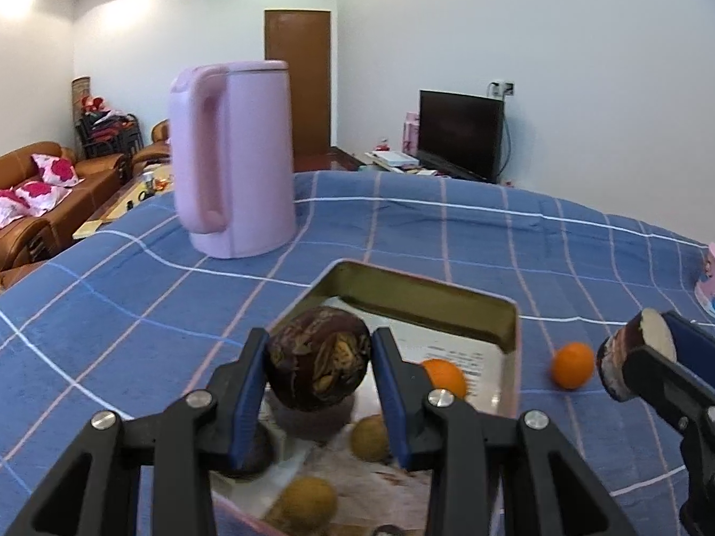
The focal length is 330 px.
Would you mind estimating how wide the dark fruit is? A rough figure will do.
approximately 3 cm

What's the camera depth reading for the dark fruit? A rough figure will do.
approximately 10 cm

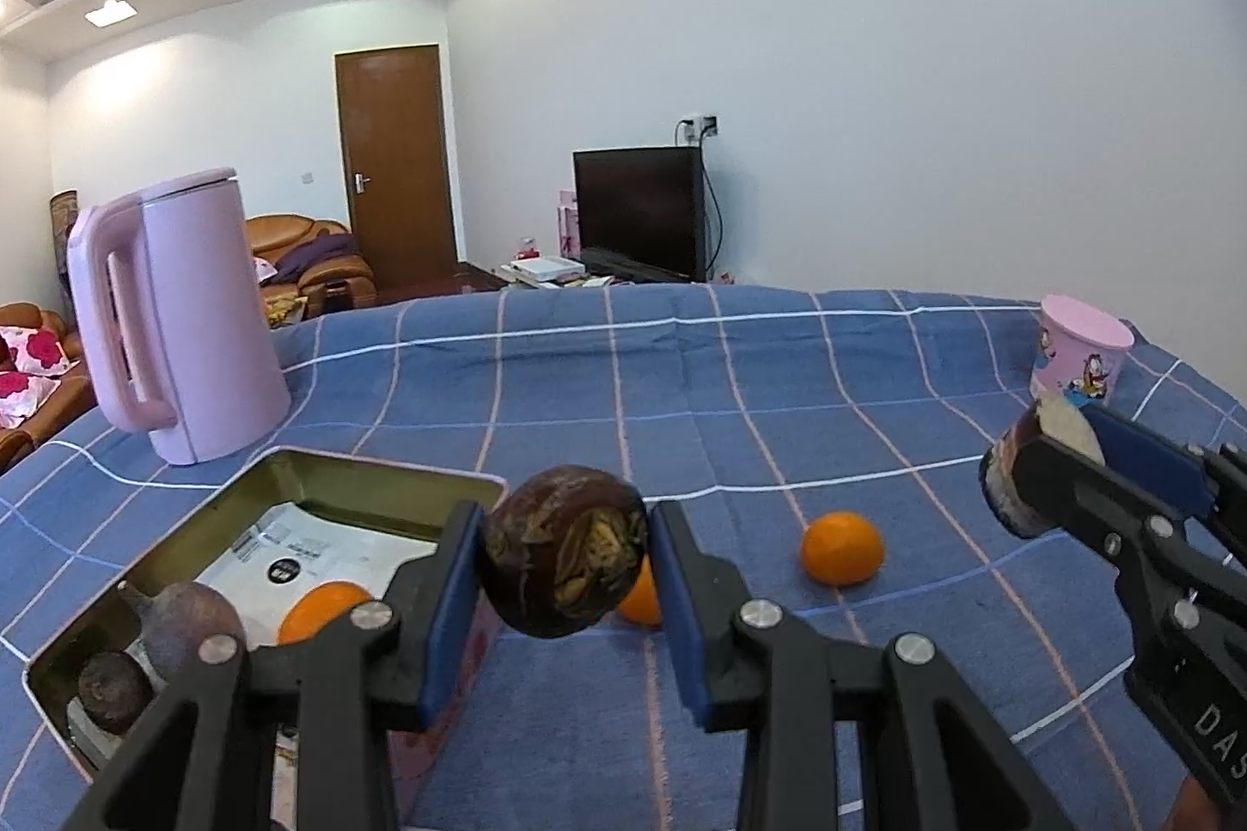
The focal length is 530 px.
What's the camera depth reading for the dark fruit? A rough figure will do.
approximately 10 cm

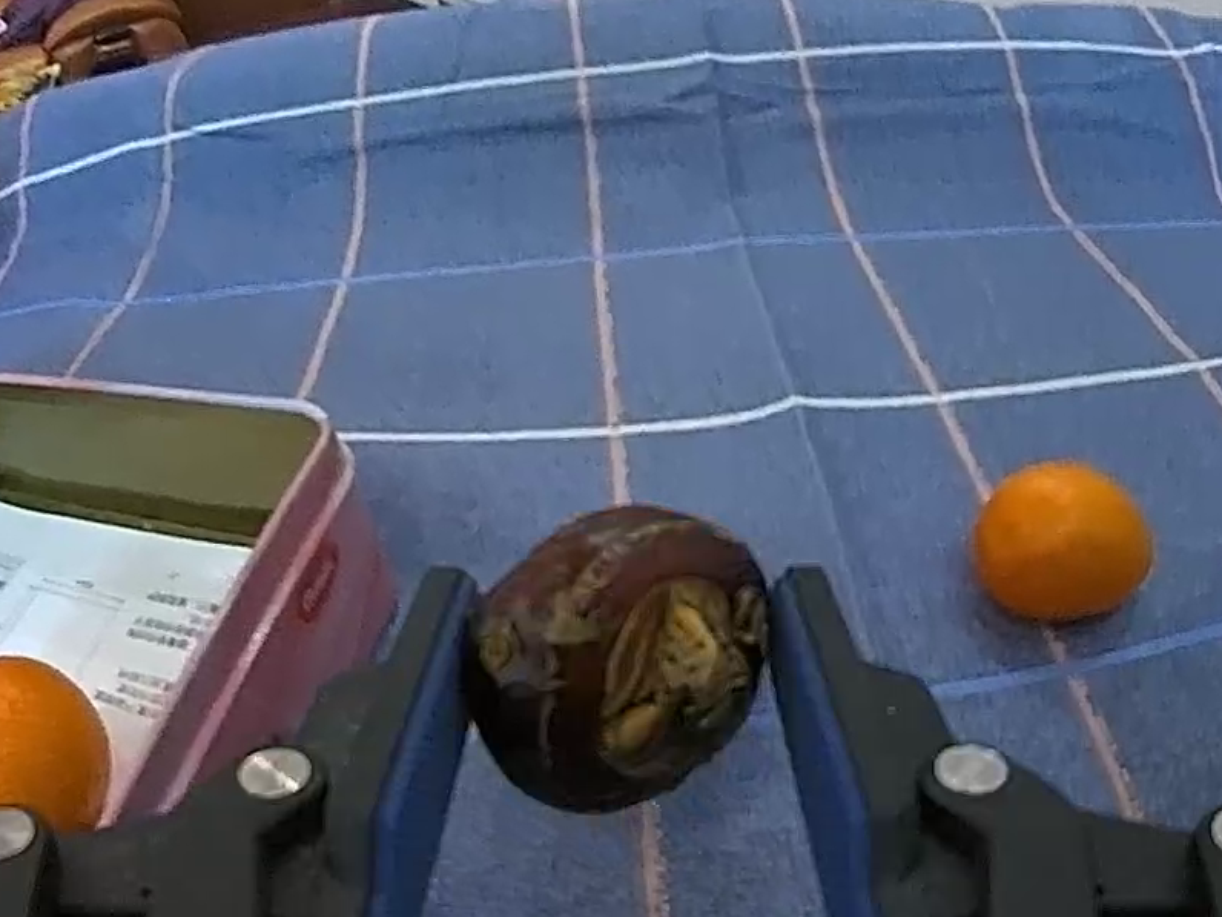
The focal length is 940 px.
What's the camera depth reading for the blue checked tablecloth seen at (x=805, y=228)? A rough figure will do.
approximately 33 cm

